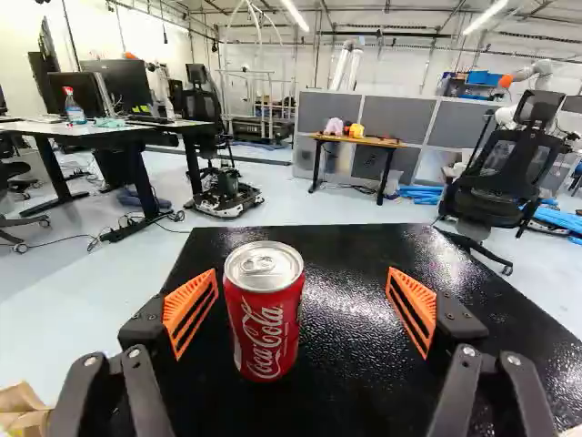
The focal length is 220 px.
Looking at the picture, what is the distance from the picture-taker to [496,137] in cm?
127.8

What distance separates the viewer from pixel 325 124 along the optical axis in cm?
289.5

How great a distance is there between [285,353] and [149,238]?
6.372ft

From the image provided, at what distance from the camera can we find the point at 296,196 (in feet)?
8.947

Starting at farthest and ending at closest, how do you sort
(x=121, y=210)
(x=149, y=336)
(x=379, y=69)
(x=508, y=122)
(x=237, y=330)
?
1. (x=379, y=69)
2. (x=121, y=210)
3. (x=508, y=122)
4. (x=237, y=330)
5. (x=149, y=336)

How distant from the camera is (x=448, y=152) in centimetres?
273.4

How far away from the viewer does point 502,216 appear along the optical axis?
4.811ft

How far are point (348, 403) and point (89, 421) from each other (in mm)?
164

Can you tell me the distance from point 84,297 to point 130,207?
1.245 meters

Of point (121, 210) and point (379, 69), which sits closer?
point (121, 210)

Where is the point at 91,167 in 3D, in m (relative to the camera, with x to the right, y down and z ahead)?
(-3.079, -0.885, 3.138)

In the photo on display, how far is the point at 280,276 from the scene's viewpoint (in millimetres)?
153

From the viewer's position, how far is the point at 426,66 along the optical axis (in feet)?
19.960

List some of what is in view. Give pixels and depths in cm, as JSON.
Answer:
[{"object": "red drink can", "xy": [265, 313], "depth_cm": 14.7}]

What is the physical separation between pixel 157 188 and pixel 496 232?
3824mm

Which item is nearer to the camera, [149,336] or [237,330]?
[149,336]

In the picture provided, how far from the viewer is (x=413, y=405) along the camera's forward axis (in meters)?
0.173

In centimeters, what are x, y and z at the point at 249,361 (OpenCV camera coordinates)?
(-4.0, 10.6, 17.2)
